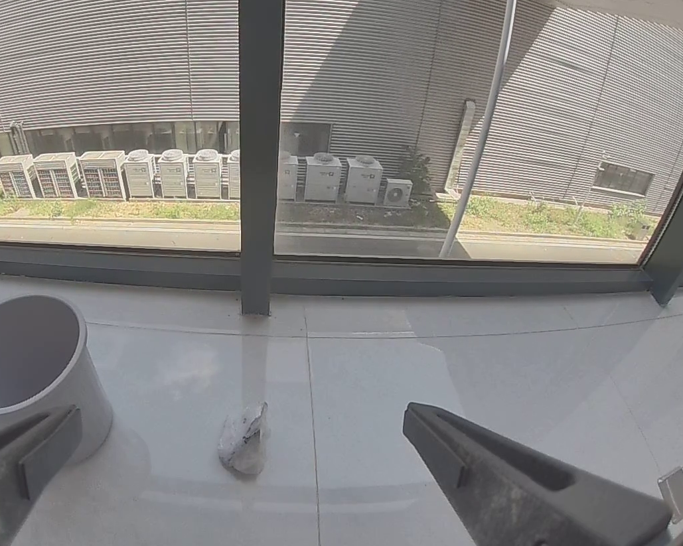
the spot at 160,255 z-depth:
782 mm
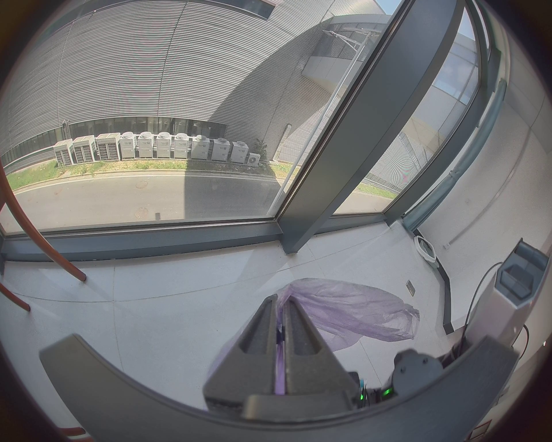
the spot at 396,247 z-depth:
1172 mm
